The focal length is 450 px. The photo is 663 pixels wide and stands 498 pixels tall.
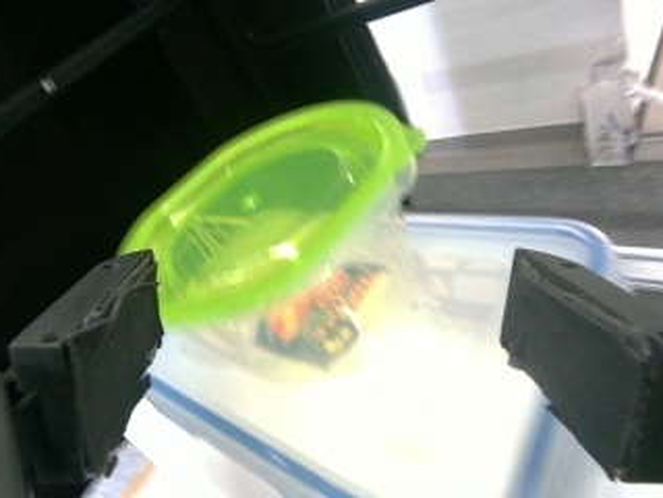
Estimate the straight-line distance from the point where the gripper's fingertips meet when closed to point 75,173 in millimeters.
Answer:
1142

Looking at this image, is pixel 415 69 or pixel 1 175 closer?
pixel 1 175

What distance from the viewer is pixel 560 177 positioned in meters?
1.54

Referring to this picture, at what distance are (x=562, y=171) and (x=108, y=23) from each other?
4.692ft

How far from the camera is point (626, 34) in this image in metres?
1.28

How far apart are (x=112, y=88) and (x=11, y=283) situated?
533mm

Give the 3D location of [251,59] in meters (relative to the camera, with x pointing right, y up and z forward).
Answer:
(-0.249, 0.589, 1.380)

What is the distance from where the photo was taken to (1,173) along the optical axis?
935 millimetres

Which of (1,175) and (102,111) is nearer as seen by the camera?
(1,175)

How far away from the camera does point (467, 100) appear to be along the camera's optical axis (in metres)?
1.70

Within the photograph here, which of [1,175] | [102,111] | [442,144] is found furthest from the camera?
[442,144]

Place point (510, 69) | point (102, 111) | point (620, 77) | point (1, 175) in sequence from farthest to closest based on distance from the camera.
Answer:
point (510, 69)
point (620, 77)
point (102, 111)
point (1, 175)

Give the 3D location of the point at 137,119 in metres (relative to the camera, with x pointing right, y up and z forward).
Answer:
(-0.509, 0.340, 1.141)

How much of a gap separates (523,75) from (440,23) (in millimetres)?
319

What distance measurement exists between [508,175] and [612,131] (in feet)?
1.07

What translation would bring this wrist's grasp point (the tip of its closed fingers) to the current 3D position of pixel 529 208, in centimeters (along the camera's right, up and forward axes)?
(63.0, 13.6, 138.4)

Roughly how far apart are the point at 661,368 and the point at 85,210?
4.003 feet

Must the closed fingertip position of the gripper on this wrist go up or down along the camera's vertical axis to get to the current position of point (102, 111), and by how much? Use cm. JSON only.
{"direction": "up", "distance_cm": 34.9}

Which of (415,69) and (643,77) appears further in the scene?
(415,69)

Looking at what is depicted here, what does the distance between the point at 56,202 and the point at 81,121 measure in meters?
0.20

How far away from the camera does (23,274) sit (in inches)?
39.85

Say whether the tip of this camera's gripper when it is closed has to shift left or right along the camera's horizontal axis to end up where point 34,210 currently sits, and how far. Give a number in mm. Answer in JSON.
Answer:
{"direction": "left", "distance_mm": 698}

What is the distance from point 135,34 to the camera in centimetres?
107.9

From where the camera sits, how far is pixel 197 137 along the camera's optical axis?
4.183 feet

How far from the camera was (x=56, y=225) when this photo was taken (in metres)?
1.04

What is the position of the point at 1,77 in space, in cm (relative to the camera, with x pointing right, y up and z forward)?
(-71.2, 36.9, 90.7)

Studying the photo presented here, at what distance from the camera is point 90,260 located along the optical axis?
43.72 inches
